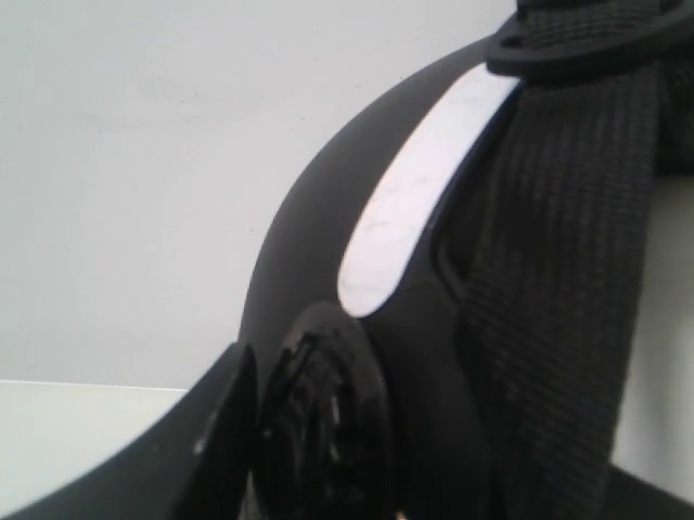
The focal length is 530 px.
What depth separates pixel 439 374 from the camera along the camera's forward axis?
7.7 centimetres

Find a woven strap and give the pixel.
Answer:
(574,271)

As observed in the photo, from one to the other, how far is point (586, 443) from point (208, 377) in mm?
64

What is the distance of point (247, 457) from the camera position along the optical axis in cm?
10.2

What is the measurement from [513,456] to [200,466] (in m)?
0.040

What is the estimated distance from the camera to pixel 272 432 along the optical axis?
92 millimetres

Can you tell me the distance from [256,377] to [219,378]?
0.011m

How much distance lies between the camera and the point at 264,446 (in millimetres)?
95

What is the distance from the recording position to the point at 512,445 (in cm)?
6.3

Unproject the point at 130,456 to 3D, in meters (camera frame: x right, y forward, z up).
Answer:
(-0.029, 0.073, -0.030)

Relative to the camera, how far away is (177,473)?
0.226ft

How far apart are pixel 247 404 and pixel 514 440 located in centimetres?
5.3

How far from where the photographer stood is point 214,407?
0.087 meters

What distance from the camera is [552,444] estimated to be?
0.061 metres

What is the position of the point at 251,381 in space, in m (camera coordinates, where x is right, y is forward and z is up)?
(-0.018, 0.102, -0.028)

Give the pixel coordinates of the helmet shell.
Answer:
(326, 250)
